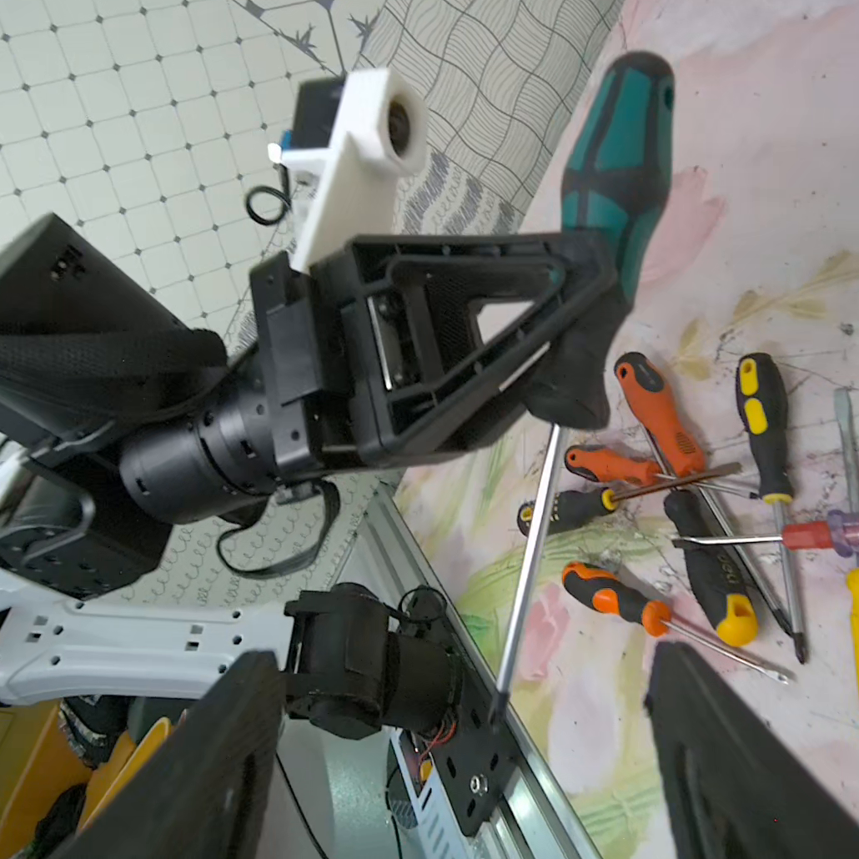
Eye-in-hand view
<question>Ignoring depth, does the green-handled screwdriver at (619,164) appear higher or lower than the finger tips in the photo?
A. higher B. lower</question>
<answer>A</answer>
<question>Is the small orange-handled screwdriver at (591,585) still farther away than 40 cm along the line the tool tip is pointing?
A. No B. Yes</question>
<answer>A</answer>
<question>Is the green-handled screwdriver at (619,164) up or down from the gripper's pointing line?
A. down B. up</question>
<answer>B</answer>
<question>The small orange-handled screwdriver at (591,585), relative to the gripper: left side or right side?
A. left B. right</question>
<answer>B</answer>
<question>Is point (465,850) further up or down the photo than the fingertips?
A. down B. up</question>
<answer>A</answer>
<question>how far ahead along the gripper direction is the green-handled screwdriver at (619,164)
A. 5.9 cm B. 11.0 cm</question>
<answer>B</answer>
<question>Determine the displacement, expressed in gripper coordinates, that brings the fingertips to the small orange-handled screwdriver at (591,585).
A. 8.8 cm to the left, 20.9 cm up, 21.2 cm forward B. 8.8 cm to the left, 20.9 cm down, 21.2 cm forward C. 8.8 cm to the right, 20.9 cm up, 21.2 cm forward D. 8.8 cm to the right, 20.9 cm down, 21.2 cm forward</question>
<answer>D</answer>
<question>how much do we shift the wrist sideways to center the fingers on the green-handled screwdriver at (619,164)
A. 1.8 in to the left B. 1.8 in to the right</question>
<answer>B</answer>
